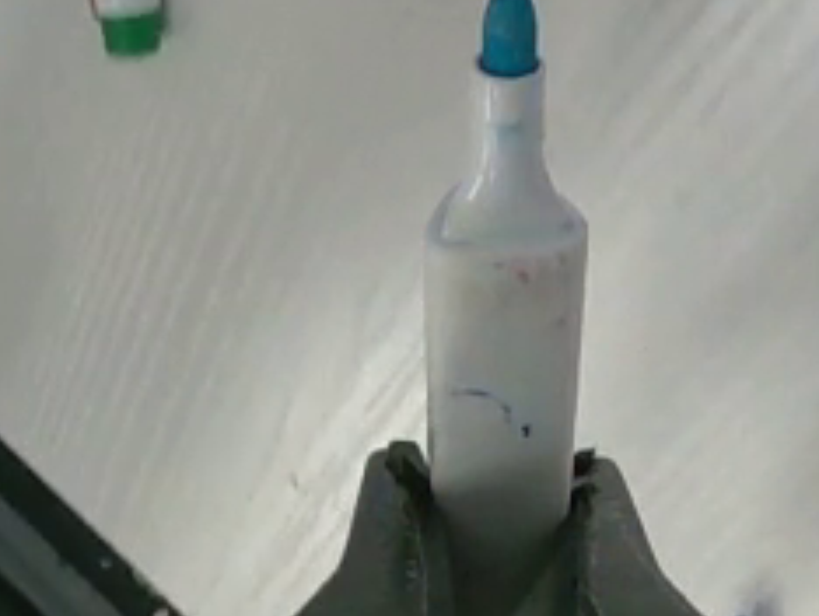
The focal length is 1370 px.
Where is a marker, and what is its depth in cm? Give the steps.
Position in the image: (505, 243)
Edges: (428, 418), (572, 418)
Apparent span = 572 - 428 = 144 px
True span: about 1.2 cm
Depth = focal length * true span / apparent span = 1370 * 1.2 / 144 = 11.4 cm
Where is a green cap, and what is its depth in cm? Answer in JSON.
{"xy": [131, 36], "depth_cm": 21.3}
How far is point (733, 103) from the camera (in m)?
0.17
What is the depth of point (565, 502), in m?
0.12
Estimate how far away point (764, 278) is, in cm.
18.3
